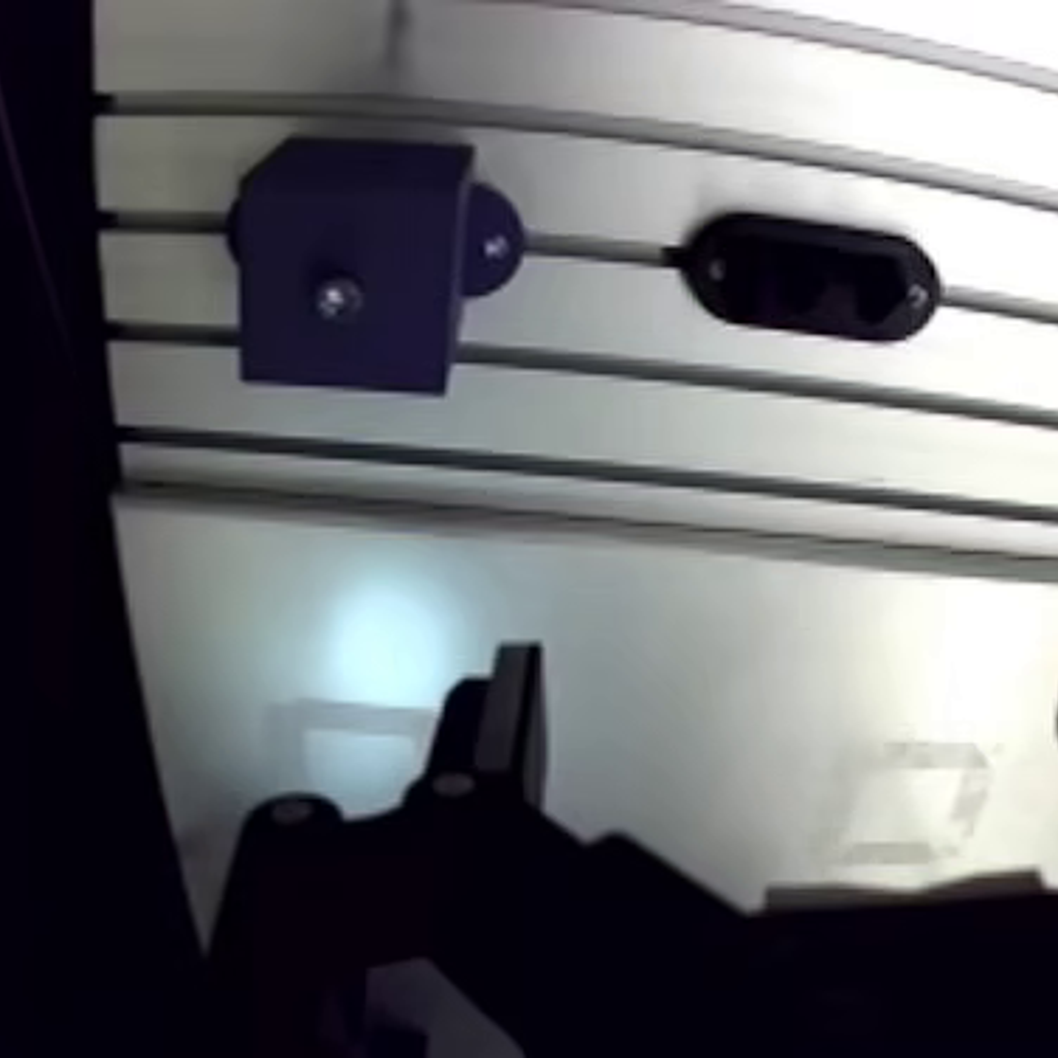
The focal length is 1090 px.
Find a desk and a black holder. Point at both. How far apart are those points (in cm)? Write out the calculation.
Desk: pixel (839, 502), depth ≈ 48.6 cm
Black holder: pixel (817, 277), depth ≈ 41.2 cm
Offset across the image ≈ 8.9 cm
Depth offset = 48.6 - 41.2 = 7.4 cm
Total distance = √(offset across the image² + depth offset²) = √(8.9² + 7.4²) = 11.6 cm
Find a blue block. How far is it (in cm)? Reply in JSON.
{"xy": [353, 263], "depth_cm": 34.6}
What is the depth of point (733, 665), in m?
0.52
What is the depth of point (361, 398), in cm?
44.8
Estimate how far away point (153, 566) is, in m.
0.47
